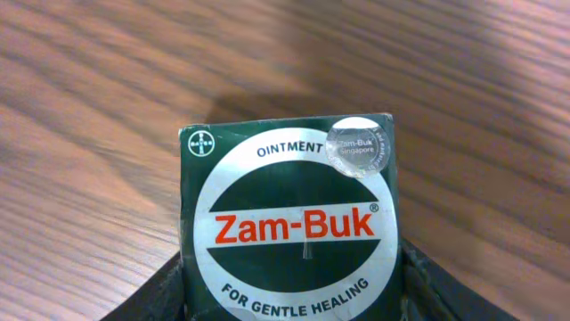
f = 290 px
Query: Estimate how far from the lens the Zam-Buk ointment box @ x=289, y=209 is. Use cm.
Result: About 7.7 centimeters.
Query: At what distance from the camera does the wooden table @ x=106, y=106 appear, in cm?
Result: About 11.2 centimeters.
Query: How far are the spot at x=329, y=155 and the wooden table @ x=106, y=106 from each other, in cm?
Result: About 9.0 centimeters.
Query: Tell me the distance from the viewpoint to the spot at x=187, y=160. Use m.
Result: About 0.081 meters.
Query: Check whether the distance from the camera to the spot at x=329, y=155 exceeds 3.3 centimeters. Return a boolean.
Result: True
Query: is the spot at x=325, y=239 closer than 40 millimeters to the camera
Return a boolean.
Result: False
